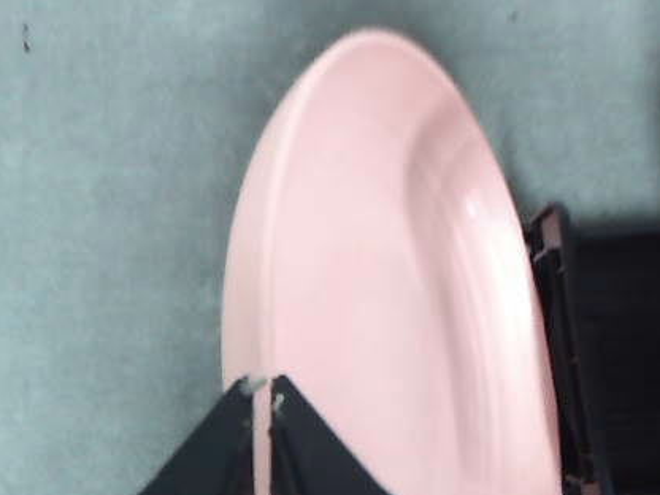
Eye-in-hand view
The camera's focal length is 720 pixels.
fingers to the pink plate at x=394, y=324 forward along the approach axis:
4 inches.
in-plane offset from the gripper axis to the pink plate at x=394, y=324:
2 inches right; 2 inches down.
